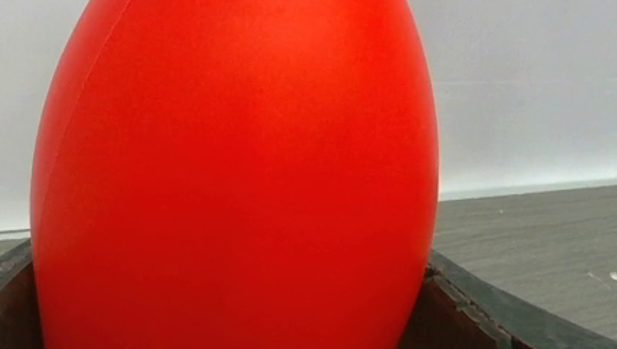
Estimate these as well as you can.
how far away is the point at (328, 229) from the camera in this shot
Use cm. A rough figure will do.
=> 9 cm
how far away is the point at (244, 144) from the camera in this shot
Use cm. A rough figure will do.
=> 8 cm
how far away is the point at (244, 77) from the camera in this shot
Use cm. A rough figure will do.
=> 8 cm
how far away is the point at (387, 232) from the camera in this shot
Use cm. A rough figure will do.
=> 10 cm
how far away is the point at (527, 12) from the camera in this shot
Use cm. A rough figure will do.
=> 50 cm
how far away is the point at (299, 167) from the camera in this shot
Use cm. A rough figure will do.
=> 9 cm
